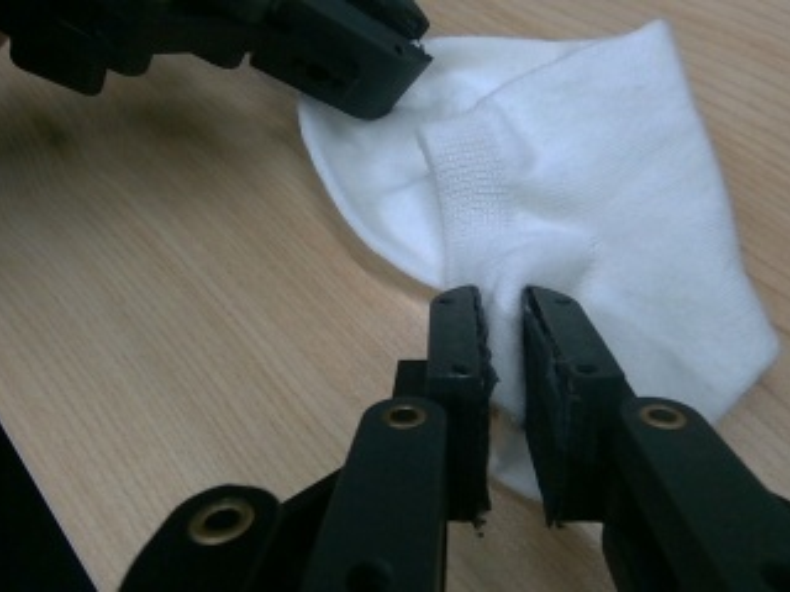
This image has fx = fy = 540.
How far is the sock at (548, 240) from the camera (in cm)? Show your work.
Physical size: about 5.8 cm
Edges: (439, 288), (720, 165)
Apparent size = sqrt((720 - 439)^2 + (288 - 165)^2) = 307 px
Depth = focal length * physical size / apparent size = 540 * 5.8 / 307 = 10.2 cm
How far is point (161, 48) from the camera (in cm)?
12.1
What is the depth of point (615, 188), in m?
0.102
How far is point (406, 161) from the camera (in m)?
0.138
